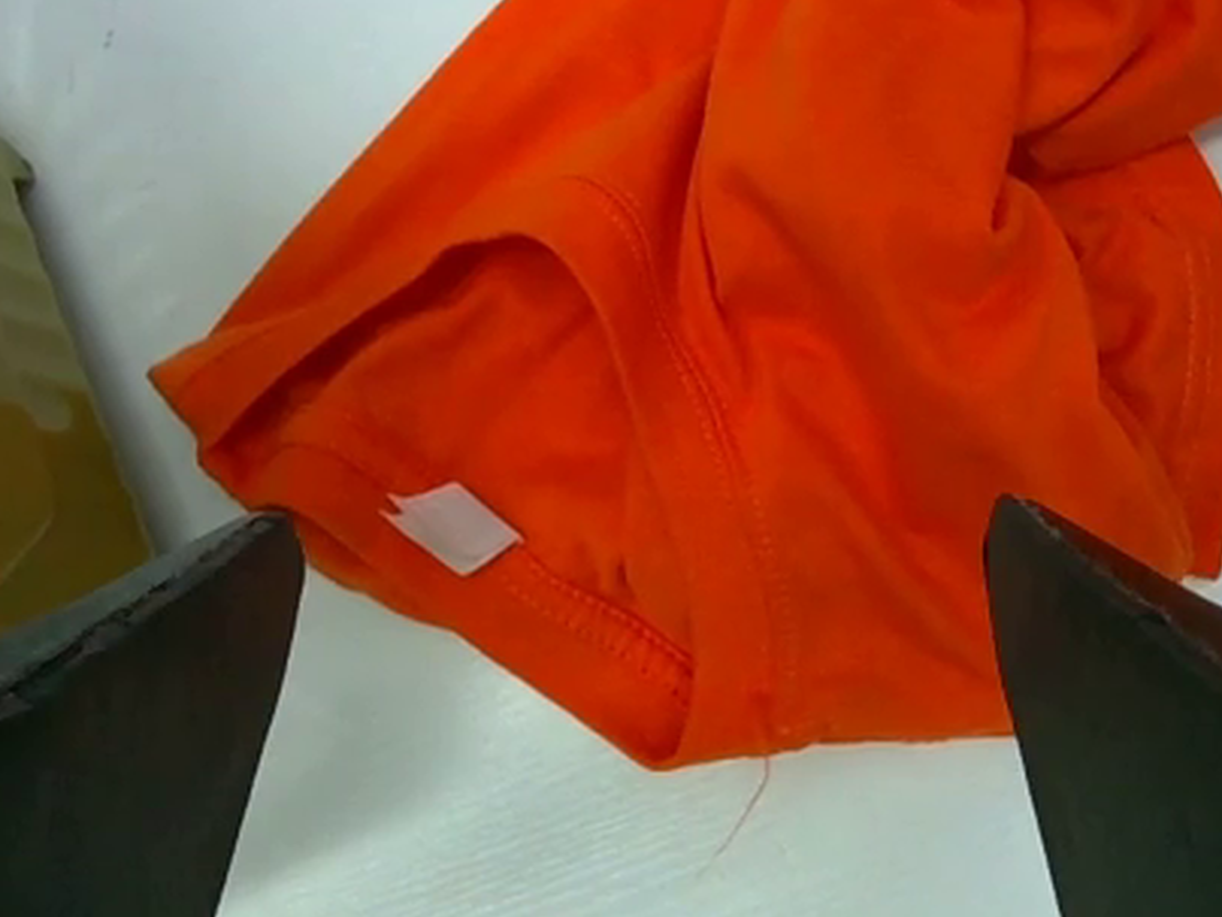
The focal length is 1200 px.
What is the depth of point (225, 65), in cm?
35.8
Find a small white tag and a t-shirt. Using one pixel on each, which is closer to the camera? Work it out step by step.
Small white tag: pixel (449, 525), depth ≈ 30.6 cm
T-shirt: pixel (918, 101), depth ≈ 26.6 cm
Compare the depths: 26.6 < 30.6
Answer: t-shirt
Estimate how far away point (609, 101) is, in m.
0.331
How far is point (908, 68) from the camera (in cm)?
26.9
